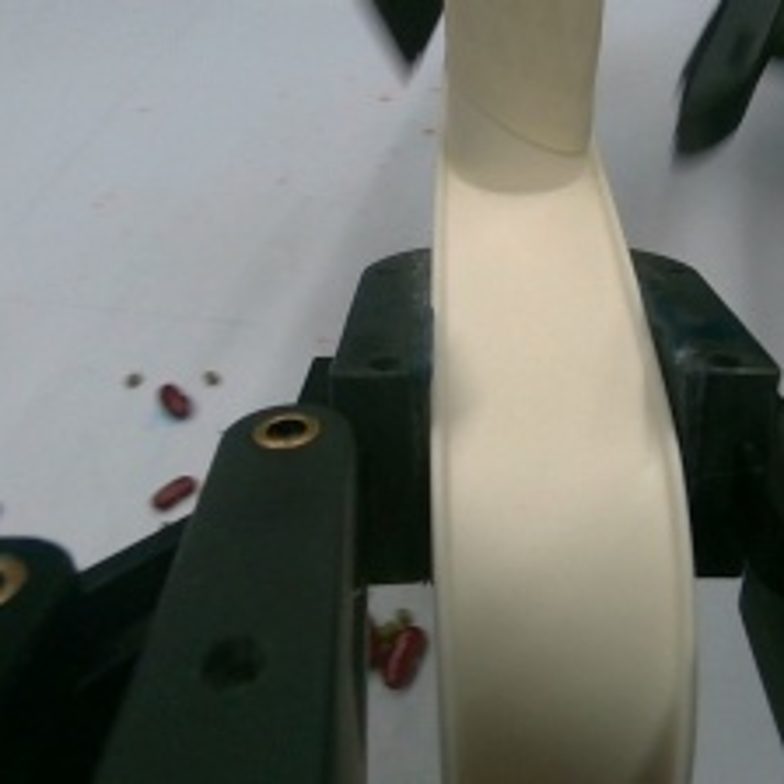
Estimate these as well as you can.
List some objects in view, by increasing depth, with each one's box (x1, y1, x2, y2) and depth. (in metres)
- red bean: [382, 626, 427, 690]; 0.205 m
- red bean: [150, 476, 200, 511]; 0.244 m
- red bean: [158, 385, 192, 420]; 0.265 m

